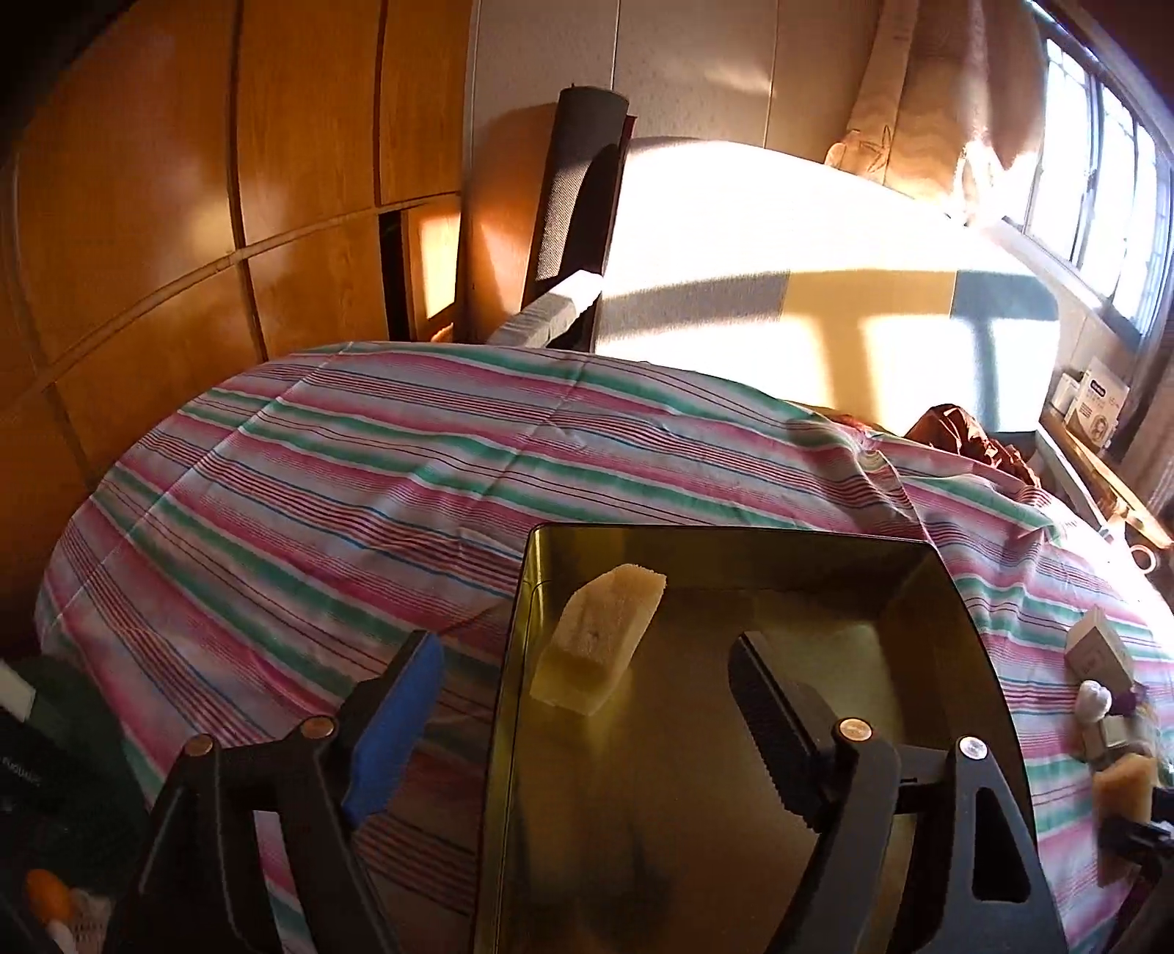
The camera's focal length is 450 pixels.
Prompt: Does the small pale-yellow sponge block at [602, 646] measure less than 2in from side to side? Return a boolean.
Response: True

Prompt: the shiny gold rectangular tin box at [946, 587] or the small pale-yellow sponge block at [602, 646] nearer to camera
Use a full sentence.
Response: Of the shiny gold rectangular tin box at [946, 587] and the small pale-yellow sponge block at [602, 646], the lower depth value goes to the small pale-yellow sponge block.

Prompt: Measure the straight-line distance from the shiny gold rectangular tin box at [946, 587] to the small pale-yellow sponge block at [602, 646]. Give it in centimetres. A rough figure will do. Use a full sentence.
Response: The Euclidean distance from the shiny gold rectangular tin box at [946, 587] to the small pale-yellow sponge block at [602, 646] measures 24cm.

